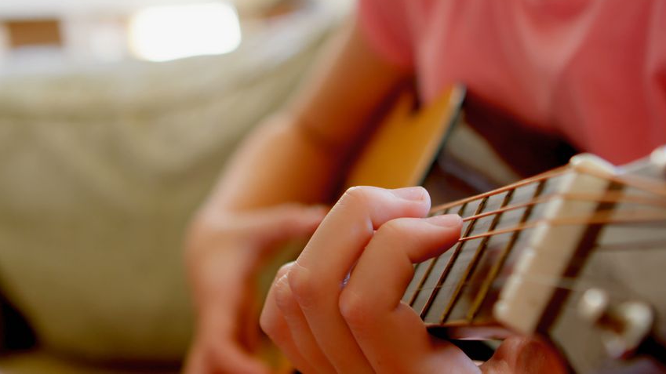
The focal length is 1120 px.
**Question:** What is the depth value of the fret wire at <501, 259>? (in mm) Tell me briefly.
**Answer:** From the lens, the fret wire at <501, 259> is about 302 millimetres away.

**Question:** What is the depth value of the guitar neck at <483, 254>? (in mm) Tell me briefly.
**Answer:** From the lens, the guitar neck at <483, 254> is about 310 millimetres away.

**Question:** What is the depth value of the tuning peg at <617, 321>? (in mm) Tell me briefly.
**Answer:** From the lens, the tuning peg at <617, 321> is about 279 millimetres away.

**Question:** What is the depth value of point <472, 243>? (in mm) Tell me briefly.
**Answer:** From the lens, point <472, 243> is about 315 millimetres away.

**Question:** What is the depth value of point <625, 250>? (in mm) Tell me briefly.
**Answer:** From the lens, point <625, 250> is about 284 millimetres away.

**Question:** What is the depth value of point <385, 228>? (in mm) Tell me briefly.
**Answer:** From the lens, point <385, 228> is about 319 millimetres away.

